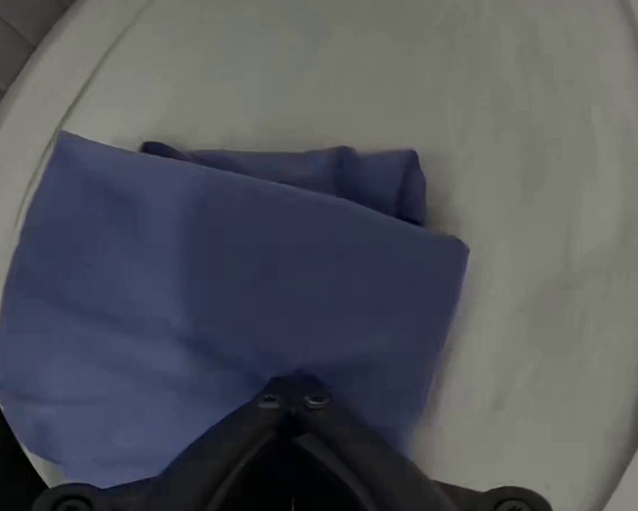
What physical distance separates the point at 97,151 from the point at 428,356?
0.19 meters

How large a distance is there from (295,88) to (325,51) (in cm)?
3.4

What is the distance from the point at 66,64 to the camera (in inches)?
11.83

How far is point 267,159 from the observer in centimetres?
14.7

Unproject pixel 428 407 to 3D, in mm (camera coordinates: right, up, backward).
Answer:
(41, -56, -107)

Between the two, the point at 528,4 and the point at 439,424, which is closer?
the point at 439,424

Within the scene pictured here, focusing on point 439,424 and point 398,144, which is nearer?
point 439,424

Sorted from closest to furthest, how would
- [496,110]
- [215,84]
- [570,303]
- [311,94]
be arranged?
1. [570,303]
2. [496,110]
3. [311,94]
4. [215,84]

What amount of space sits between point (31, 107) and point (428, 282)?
0.54 metres

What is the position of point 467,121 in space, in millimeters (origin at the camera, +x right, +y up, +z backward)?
(70, 61, -132)

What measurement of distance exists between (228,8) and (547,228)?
279 mm

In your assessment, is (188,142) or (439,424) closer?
(439,424)

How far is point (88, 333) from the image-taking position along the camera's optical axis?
12.9cm

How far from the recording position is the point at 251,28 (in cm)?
19.2

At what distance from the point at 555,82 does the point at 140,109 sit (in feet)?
0.89

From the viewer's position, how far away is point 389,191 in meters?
0.12

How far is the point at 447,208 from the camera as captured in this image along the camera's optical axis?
0.12 meters

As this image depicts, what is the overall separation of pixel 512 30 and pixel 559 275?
0.482ft

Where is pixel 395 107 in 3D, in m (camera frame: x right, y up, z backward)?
(0.038, 0.071, -0.143)

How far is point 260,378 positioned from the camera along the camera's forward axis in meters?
0.11

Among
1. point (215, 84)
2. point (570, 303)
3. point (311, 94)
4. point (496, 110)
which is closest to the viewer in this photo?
point (570, 303)

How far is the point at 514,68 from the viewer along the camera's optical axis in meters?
0.13

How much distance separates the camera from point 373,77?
15.1 cm
